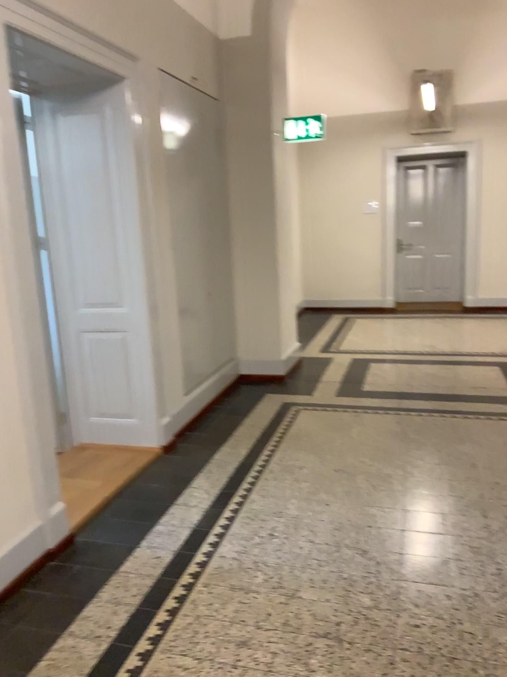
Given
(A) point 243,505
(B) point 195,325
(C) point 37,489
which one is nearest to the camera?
(C) point 37,489

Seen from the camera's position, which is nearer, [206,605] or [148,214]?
[206,605]

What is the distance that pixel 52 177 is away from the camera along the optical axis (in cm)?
357

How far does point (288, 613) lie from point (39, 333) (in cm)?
161

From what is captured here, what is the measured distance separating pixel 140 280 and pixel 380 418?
201cm

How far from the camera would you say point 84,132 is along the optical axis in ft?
11.3

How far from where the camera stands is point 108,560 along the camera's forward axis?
2.57m

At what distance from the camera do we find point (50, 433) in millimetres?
2777

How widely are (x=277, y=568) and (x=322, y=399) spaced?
2.30 meters

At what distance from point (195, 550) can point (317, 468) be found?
3.45 ft

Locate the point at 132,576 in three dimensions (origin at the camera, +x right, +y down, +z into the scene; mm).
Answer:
(-530, 1038, 2445)

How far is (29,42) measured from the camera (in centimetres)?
256

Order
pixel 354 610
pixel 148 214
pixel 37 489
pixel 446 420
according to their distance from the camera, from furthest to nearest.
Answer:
pixel 446 420
pixel 148 214
pixel 37 489
pixel 354 610

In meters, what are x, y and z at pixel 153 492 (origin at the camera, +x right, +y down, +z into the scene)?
(-0.57, 0.88, 3.20)

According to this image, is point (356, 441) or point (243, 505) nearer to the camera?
point (243, 505)

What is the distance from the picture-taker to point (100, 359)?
3766mm

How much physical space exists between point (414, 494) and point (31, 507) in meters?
1.93

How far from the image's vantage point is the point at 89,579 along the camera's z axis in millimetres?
2445

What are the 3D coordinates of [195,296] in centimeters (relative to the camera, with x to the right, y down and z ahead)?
(-47, -32, 448)

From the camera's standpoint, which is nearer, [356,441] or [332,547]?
[332,547]

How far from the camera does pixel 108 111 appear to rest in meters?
3.36

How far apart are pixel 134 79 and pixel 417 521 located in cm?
294

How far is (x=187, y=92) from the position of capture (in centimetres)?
428
